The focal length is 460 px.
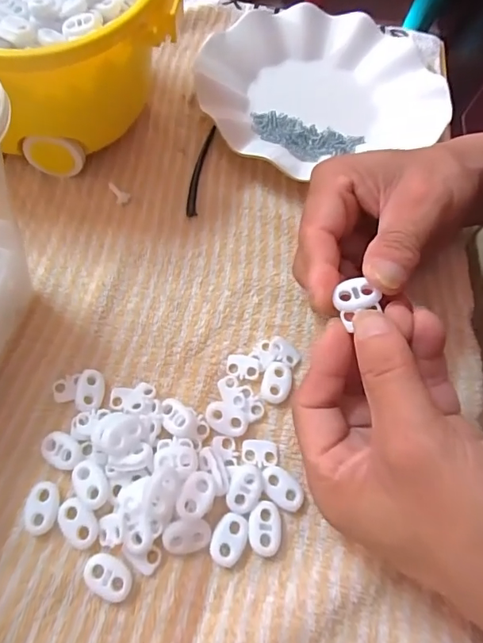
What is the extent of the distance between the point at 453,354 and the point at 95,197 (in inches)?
9.61

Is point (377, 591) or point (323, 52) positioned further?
point (323, 52)

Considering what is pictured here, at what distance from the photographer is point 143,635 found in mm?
220

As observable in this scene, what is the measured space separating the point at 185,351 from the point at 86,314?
0.062m

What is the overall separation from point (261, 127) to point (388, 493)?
0.251 m

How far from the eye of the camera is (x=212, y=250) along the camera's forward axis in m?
0.294

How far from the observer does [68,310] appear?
26.6 centimetres

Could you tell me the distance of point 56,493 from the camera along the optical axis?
23.0 centimetres

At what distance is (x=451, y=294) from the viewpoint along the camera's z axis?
11.49 inches

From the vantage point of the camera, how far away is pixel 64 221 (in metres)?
0.287

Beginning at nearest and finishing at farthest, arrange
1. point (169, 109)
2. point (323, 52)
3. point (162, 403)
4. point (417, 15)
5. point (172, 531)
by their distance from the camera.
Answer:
1. point (172, 531)
2. point (162, 403)
3. point (169, 109)
4. point (323, 52)
5. point (417, 15)

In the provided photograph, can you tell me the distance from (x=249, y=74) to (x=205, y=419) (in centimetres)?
27.3

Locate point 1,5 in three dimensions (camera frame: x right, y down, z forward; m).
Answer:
(-0.141, -0.187, 0.228)

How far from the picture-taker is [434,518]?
0.585 feet

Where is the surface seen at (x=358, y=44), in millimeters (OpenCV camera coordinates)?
(97, -238, 370)

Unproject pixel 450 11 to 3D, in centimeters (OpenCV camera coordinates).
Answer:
(50.6, -76.7, 107.7)

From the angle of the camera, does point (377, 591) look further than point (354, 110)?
No

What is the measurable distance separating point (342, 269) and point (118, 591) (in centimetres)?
17.7

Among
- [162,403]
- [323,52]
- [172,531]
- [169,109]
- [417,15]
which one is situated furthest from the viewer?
[417,15]

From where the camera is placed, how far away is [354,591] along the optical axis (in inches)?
9.31

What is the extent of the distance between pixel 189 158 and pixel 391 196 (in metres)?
0.150

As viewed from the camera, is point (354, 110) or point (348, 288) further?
point (354, 110)

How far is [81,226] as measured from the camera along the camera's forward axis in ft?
0.941
